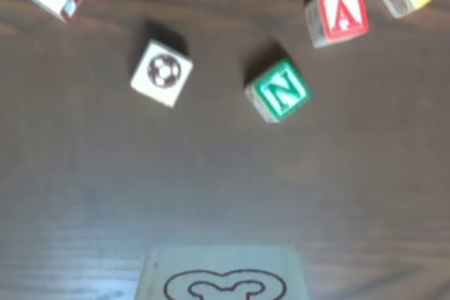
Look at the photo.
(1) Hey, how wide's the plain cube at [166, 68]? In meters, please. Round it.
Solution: 0.03 m
